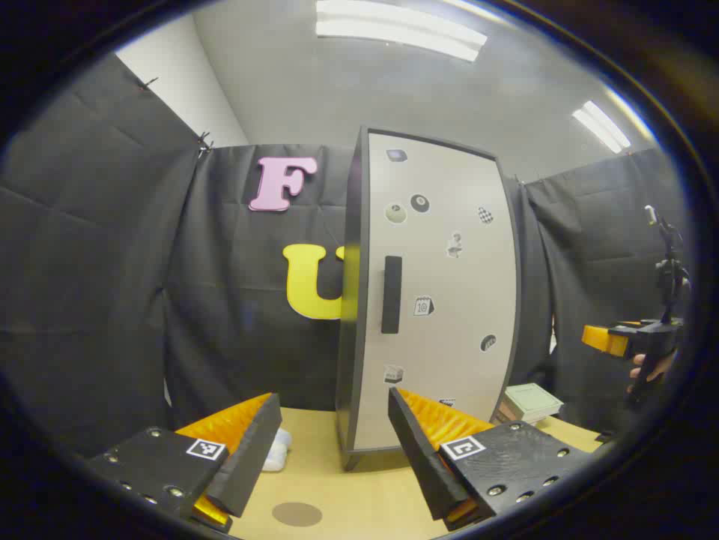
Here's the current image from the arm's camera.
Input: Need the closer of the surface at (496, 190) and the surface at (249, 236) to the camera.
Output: surface at (496, 190)
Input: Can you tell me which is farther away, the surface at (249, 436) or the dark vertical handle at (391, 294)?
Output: dark vertical handle at (391, 294)
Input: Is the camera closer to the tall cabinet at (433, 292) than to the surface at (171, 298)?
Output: yes
